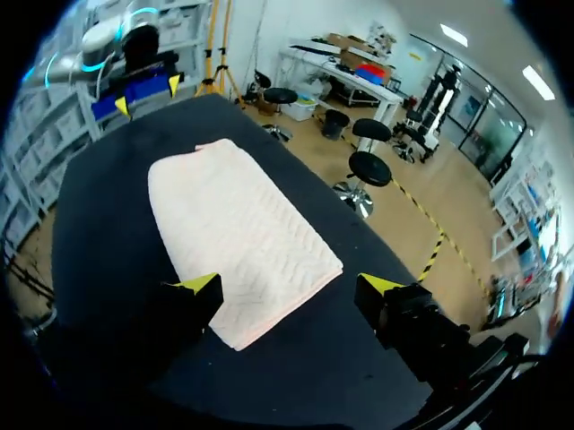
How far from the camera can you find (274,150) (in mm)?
432

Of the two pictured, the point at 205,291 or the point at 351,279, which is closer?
the point at 205,291

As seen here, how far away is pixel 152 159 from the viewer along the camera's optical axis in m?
0.359

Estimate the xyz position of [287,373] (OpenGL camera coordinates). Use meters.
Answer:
(-0.006, -0.216, -0.187)

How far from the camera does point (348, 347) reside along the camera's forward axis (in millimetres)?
215

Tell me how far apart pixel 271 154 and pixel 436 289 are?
1.476m

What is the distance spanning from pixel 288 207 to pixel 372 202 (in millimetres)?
1200

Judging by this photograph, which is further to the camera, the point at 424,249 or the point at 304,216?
the point at 424,249

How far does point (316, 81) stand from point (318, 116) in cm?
65.4

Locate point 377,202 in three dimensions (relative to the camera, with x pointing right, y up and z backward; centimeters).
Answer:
(70.2, 9.3, -143.9)

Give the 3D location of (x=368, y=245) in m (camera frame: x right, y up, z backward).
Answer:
(0.139, -0.059, -0.319)

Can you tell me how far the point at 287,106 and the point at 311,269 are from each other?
201.8 centimetres

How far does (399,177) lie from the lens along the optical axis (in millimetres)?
1691

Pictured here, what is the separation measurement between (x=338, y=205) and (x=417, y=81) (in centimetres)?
502.2

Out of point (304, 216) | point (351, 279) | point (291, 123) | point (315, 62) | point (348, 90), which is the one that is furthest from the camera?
point (348, 90)

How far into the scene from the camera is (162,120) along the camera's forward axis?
1.513 ft

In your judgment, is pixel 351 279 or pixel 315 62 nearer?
pixel 351 279

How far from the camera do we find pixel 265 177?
368 mm

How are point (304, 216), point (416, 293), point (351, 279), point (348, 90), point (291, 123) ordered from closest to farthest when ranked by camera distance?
1. point (416, 293)
2. point (351, 279)
3. point (304, 216)
4. point (291, 123)
5. point (348, 90)

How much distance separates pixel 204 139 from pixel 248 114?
1794mm

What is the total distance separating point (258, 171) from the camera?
374mm

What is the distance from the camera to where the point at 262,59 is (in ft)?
5.750

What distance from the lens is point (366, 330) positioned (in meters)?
0.231
